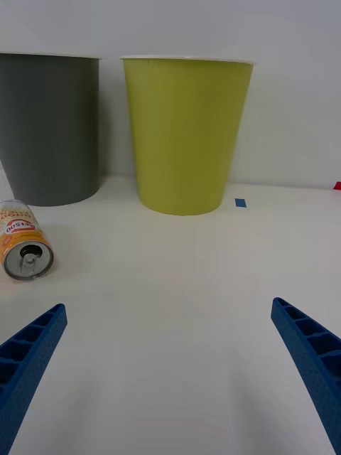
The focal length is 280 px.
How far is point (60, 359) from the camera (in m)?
0.232
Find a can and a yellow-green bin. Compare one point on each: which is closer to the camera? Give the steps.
Can: at (23, 247), depth ≈ 29.4 cm
Yellow-green bin: at (185, 129), depth ≈ 39.1 cm
Comparison: 29.4 < 39.1
Answer: can
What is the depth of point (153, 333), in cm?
25.9
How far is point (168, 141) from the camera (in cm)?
40.5
